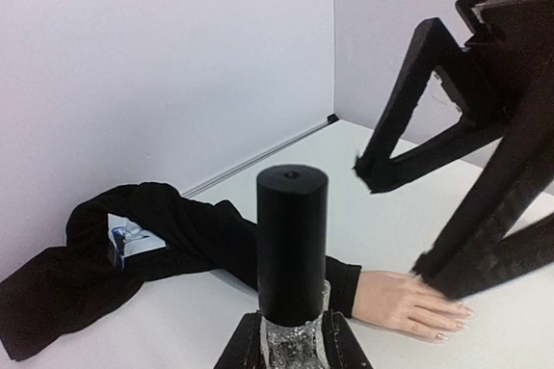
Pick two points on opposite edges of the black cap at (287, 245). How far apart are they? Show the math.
Physical size ≈ 1.5 cm
Endpoints: (257, 245), (325, 245)
Size in the image = 325 - 257 = 68 px
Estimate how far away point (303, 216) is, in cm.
6.4
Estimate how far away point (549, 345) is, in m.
0.276
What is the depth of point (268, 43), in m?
0.689
